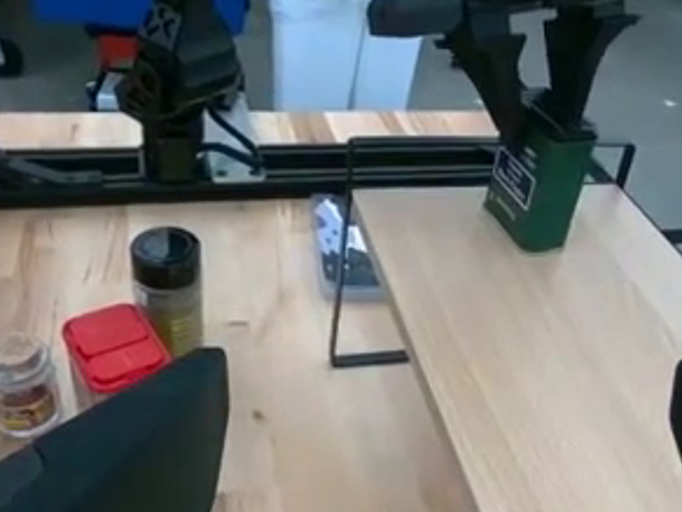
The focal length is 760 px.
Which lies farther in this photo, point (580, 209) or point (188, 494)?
point (580, 209)

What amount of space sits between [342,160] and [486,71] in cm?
38.4

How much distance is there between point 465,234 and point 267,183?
0.317m

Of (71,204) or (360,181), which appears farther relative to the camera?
(360,181)

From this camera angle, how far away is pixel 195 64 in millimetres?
633

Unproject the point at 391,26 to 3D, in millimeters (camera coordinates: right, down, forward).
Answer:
(26, -116, 384)

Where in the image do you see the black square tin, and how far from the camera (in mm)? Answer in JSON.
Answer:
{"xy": [540, 185], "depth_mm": 429}

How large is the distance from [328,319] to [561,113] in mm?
264

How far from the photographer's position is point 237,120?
2.668 ft

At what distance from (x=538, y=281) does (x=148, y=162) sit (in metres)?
0.416

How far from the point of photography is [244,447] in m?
0.500

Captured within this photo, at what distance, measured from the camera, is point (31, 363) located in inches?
18.51

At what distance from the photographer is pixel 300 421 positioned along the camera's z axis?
52.2 centimetres

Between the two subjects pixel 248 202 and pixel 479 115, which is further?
pixel 479 115

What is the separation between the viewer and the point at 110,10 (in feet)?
6.553

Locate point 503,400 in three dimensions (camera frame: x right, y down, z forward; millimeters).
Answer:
(77, 68, 353)

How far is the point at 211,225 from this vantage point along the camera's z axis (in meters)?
0.701

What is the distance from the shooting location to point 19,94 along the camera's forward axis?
240.9 cm
